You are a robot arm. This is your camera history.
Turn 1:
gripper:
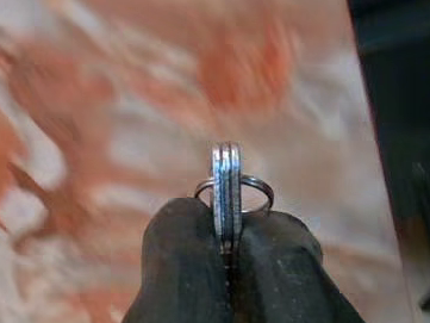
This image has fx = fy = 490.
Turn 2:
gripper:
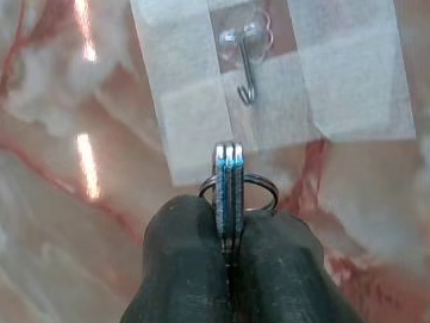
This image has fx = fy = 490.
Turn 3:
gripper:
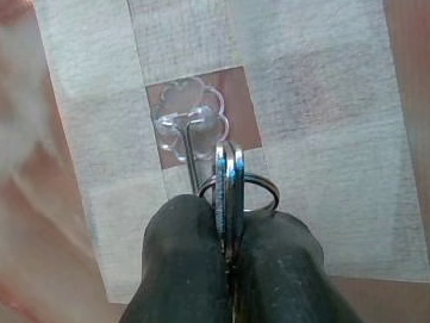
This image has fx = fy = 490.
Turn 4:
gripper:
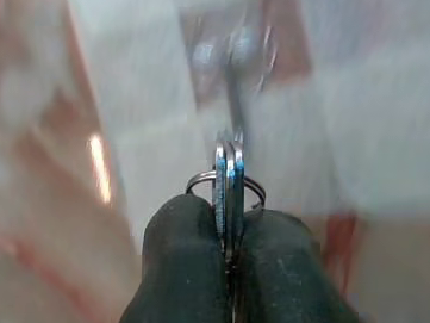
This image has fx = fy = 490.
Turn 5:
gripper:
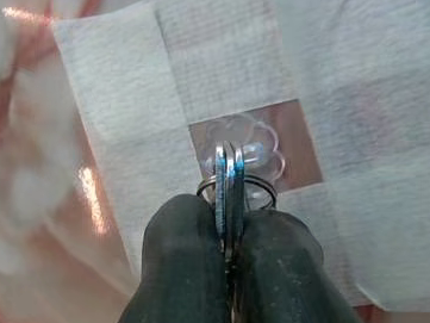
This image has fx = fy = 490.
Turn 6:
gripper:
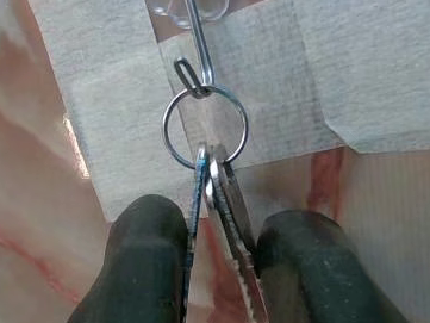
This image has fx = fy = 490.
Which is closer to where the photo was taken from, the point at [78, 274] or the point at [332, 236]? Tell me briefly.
The point at [332, 236] is closer.
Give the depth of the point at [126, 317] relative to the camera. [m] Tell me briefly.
Approximately 0.062 metres.
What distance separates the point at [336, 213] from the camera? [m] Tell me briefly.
Depth: 0.113 metres.
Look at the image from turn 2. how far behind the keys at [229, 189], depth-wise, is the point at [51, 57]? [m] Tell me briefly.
0.142 metres behind.
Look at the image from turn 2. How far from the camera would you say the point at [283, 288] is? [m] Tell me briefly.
The camera is 0.067 metres from the point at [283, 288].
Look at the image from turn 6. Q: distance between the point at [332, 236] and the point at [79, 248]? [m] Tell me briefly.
About 0.087 metres, straight-line.
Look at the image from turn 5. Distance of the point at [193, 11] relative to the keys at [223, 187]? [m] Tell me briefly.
Looks like 0.051 metres.
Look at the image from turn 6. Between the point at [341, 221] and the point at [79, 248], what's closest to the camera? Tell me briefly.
Closer: the point at [341, 221]
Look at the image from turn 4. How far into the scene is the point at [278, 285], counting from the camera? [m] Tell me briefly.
It's about 0.069 metres away.
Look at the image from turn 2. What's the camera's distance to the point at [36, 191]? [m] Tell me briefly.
Looks like 0.259 metres.
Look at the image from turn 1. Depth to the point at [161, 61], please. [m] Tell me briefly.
Approximately 0.198 metres.
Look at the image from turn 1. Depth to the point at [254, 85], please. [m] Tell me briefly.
It's roughly 0.200 metres from the lens.
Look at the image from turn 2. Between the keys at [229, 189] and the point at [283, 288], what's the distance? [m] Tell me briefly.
It comes to 0.028 metres.
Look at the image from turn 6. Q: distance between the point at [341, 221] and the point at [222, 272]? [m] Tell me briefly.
Straight line: 0.036 metres.
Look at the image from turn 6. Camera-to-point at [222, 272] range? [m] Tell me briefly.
That's 0.130 metres.
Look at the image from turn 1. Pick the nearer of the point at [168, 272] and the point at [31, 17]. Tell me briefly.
Pretty sure it's the point at [168, 272].
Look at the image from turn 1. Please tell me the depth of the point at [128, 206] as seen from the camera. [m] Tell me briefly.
Maybe 0.232 metres.
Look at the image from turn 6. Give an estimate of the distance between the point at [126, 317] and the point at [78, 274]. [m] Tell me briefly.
About 0.100 metres, straight-line.
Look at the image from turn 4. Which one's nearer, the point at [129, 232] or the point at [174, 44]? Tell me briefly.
The point at [174, 44] is nearer.
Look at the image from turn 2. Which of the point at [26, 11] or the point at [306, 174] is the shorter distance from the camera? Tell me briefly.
Pretty sure it's the point at [306, 174].
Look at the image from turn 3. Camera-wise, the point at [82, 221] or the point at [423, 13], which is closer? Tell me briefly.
The point at [423, 13], I think.
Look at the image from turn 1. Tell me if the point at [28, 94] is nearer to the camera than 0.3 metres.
Yep.
